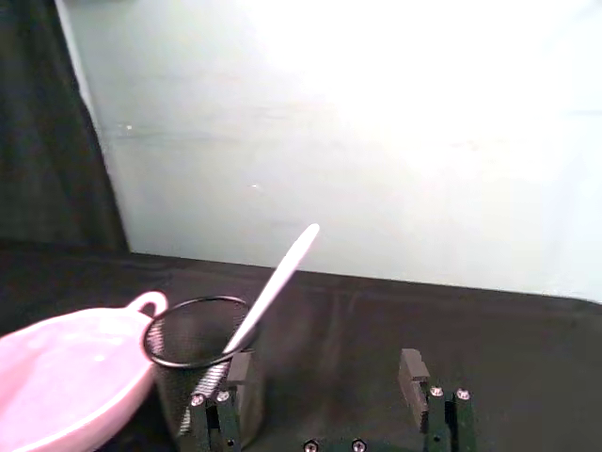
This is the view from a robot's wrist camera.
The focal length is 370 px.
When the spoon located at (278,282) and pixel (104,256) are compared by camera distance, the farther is pixel (104,256).
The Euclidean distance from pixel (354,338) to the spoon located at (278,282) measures 7 in.
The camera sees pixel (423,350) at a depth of 15 in.
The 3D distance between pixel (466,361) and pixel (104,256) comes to 23 in.
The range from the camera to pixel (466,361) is 15 in.
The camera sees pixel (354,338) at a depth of 16 in.
